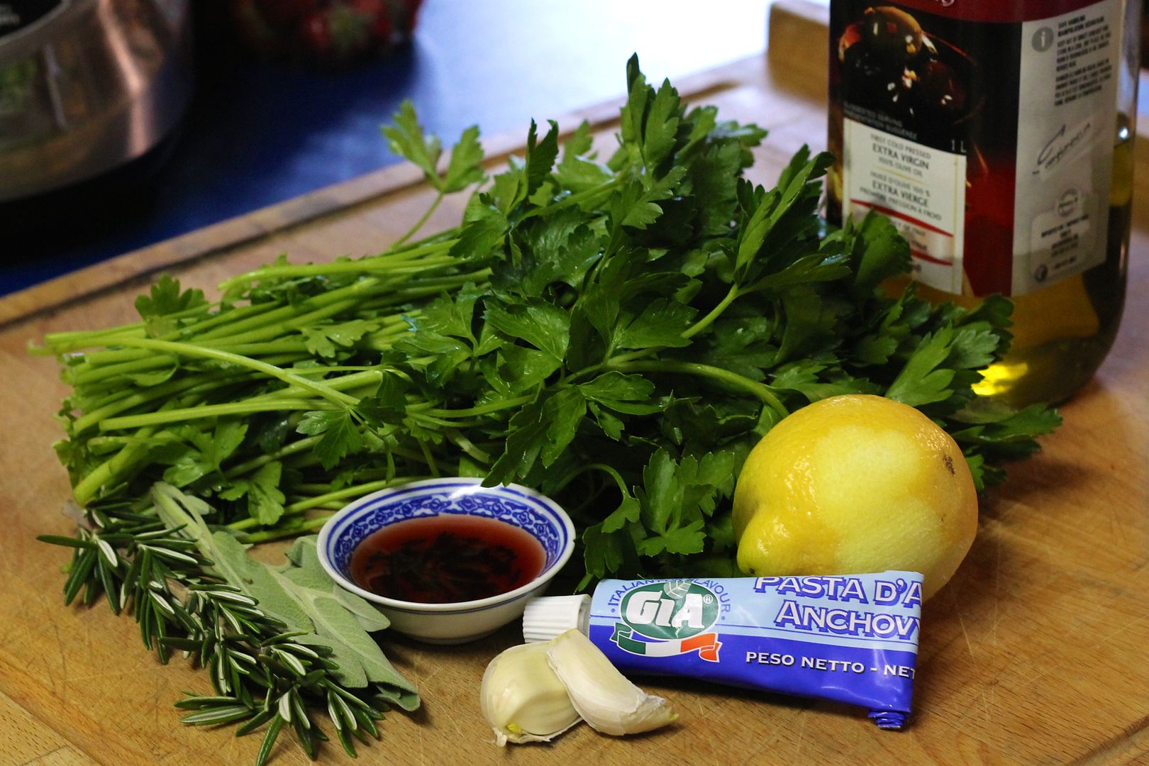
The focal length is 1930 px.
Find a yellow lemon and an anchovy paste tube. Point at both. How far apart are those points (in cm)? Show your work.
Yellow lemon: pixel (856, 494), depth ≈ 50.8 cm
Anchovy paste tube: pixel (757, 634), depth ≈ 50.3 cm
Offset in the image plane ≈ 4.5 cm
Depth offset = 50.8 − 50.3 = 0.5 cm
Total distance = √(offset in the image plane² + depth offset²) = √(4.5² + 0.5²) = 4.5 cm
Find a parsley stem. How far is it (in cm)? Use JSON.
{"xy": [244, 363], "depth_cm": 56.9}
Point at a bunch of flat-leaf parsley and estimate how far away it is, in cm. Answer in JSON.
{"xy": [541, 348], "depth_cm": 53.3}
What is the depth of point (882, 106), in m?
0.589
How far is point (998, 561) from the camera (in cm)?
56.4
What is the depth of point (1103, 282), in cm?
61.3
